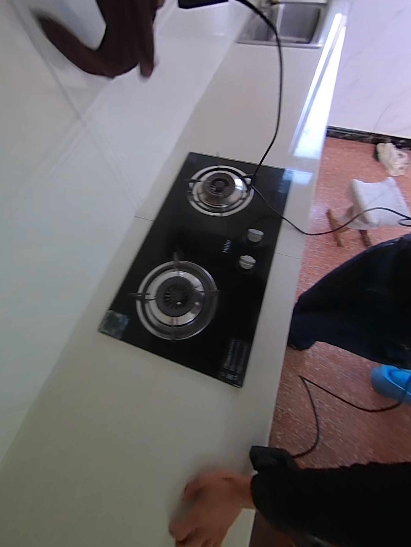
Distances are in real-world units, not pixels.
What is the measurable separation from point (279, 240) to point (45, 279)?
2.300 feet

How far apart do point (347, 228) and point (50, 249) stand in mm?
1704

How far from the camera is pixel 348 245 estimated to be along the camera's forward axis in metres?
1.343

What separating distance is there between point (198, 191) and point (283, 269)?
0.390 meters

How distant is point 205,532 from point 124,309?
46.2 cm

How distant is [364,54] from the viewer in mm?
1221

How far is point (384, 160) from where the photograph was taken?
1556mm

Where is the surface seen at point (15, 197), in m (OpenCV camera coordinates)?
(-0.560, -0.226, 0.554)

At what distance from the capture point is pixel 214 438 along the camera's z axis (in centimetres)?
48.7

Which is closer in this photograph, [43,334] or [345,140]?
[43,334]

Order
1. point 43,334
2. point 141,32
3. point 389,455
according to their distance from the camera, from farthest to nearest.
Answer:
1. point 389,455
2. point 43,334
3. point 141,32

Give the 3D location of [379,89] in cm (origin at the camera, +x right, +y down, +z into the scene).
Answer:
(123.2, -130.8, 137.2)

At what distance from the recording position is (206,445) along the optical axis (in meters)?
0.467

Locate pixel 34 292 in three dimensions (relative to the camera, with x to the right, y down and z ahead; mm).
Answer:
(-468, 51, 519)

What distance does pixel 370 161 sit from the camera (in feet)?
5.149

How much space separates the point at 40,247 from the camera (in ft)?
1.873

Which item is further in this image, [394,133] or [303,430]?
[394,133]

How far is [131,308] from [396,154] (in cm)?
222.8

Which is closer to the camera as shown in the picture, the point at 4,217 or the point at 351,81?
the point at 4,217

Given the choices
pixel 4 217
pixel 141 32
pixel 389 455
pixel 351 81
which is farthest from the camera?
pixel 351 81

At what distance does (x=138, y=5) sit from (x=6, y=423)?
82.0cm

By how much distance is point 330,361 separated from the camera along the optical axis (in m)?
1.111

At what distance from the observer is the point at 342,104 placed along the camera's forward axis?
1487mm
